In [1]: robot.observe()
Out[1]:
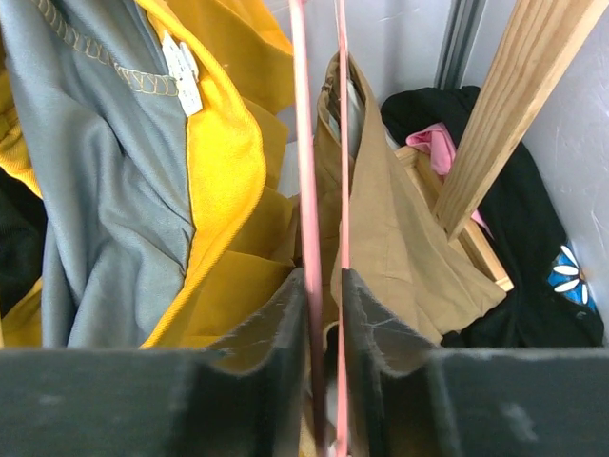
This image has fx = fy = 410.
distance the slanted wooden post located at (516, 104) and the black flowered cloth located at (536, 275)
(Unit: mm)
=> approx. 275 millimeters
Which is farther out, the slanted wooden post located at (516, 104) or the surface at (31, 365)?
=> the slanted wooden post located at (516, 104)
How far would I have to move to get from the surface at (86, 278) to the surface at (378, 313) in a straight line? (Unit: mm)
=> approx. 107 millimeters
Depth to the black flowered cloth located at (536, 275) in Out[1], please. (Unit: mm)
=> approx. 481 millimeters
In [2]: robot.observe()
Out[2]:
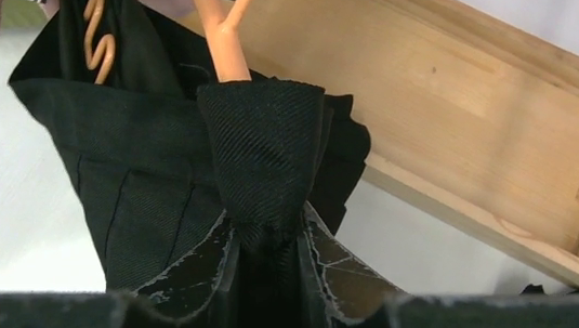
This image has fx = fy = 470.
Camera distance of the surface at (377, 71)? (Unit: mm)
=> approx. 576 millimeters
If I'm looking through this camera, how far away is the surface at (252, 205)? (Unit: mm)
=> approx. 116 millimeters
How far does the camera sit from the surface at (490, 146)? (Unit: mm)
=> approx. 556 millimeters
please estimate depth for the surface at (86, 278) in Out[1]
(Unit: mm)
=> approx. 148 millimeters
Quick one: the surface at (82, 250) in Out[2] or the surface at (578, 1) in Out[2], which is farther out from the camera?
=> the surface at (578, 1) in Out[2]
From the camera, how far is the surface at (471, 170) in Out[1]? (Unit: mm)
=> approx. 402 millimeters
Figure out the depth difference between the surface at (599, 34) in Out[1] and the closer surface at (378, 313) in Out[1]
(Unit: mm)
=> approx. 235 millimeters
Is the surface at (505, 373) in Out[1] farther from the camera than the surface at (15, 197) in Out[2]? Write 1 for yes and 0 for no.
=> 0
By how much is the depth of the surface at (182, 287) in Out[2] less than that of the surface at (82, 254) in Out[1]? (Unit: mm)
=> 65 millimeters
